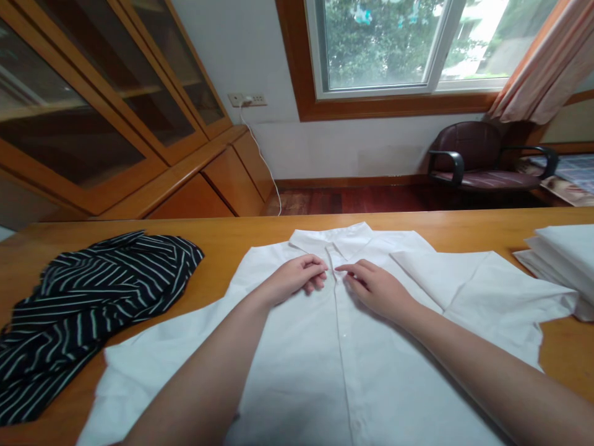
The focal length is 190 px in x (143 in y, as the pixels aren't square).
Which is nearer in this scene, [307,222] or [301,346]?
[301,346]

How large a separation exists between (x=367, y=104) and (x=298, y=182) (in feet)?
3.071

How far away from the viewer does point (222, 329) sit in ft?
0.917

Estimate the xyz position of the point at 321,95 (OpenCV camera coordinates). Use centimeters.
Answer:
(15.4, -106.4, 120.1)

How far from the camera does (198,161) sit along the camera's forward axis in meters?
1.006

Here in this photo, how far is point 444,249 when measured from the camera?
37.1 cm

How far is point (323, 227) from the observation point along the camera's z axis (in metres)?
0.530

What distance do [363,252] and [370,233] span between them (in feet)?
0.225

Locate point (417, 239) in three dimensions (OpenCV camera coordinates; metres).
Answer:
(0.270, 0.051, 0.398)

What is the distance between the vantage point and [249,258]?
42.7 cm

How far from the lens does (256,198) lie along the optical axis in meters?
1.524

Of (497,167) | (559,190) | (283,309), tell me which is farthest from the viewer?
(497,167)

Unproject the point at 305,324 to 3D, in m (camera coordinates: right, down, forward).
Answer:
(0.015, 0.222, 0.322)

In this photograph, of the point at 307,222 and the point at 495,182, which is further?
the point at 495,182

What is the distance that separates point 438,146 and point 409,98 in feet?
1.442

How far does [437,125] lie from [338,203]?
102.4cm

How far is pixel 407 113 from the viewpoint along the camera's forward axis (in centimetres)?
120.6

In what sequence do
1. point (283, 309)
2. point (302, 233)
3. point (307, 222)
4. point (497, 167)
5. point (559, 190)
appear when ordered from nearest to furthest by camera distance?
point (283, 309), point (302, 233), point (307, 222), point (559, 190), point (497, 167)

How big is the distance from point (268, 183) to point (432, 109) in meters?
1.357

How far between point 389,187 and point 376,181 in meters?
0.134

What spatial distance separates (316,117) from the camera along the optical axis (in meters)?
1.334

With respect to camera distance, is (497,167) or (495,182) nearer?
(495,182)

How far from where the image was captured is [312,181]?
181.9 cm
